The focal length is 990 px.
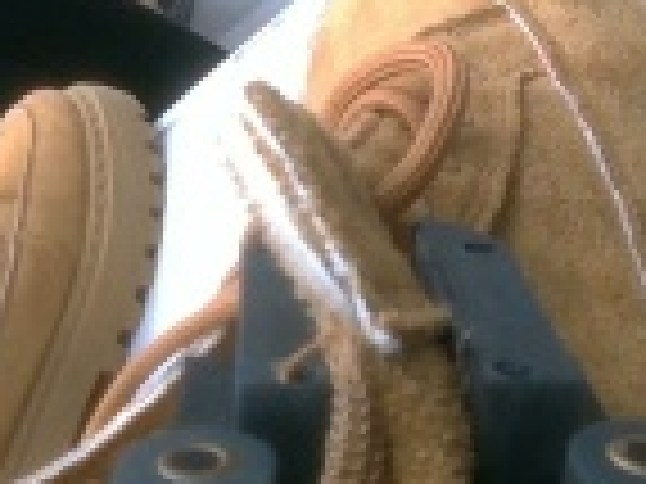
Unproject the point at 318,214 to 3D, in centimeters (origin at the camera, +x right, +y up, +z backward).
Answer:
(-0.1, 0.3, -10.0)

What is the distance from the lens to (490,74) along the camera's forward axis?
6.49 inches

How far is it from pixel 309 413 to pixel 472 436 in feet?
0.045

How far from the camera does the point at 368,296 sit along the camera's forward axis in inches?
3.55

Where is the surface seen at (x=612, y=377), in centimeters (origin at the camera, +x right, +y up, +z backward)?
(3.6, -1.7, -12.6)

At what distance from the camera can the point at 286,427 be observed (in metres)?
0.083

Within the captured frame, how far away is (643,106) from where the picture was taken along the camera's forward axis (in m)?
0.155

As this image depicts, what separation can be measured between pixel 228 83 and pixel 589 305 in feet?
0.967

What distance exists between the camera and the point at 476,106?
16.3cm

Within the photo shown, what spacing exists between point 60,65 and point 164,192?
1.055 metres

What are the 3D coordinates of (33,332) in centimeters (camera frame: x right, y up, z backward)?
(-11.0, -3.4, -37.0)

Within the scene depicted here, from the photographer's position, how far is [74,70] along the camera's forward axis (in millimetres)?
1414

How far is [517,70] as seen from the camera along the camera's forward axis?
6.45 inches

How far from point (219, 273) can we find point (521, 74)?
0.216 meters

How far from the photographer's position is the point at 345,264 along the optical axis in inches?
3.67

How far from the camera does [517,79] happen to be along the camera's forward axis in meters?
0.163
